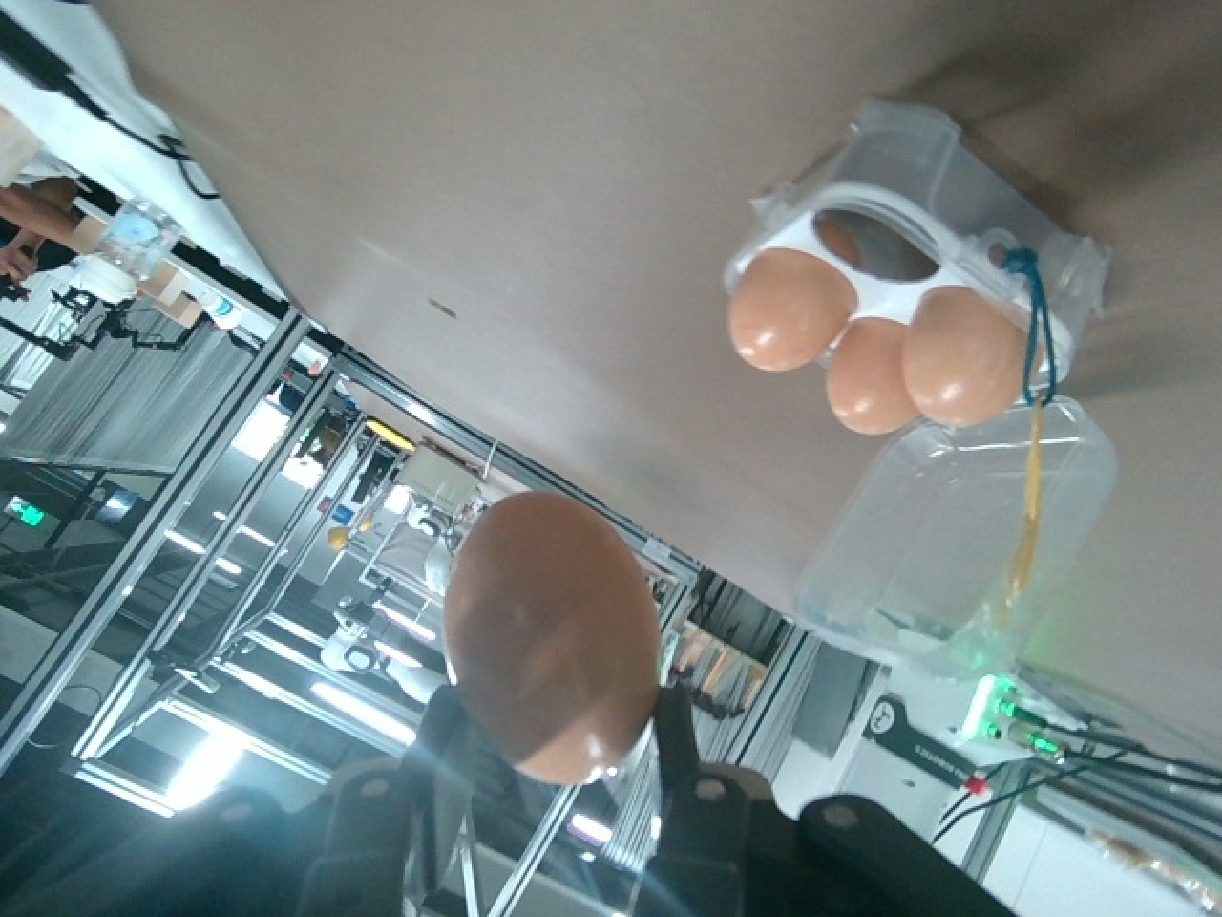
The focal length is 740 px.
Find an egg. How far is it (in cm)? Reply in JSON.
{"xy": [552, 633], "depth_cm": 14.4}
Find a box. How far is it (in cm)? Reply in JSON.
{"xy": [921, 157], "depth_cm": 21.3}
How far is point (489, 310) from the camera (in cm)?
65.1
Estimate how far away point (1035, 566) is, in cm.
21.4
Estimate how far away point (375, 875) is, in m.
0.088
